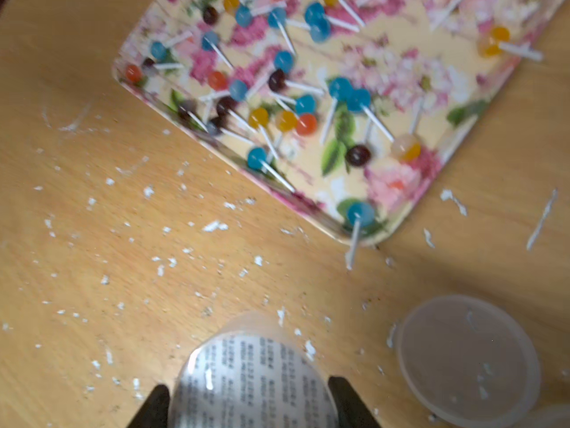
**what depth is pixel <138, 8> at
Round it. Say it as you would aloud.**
thirty-two centimetres

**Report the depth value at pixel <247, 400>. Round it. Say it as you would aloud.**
eight centimetres

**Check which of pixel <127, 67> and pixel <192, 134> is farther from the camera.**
pixel <127, 67>

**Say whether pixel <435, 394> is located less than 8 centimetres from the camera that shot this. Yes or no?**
no

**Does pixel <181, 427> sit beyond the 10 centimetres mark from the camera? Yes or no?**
no

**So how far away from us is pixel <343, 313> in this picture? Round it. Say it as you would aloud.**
eighteen centimetres

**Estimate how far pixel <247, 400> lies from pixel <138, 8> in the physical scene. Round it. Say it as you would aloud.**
thirty-nine centimetres

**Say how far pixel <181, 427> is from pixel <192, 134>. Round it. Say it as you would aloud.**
twenty centimetres

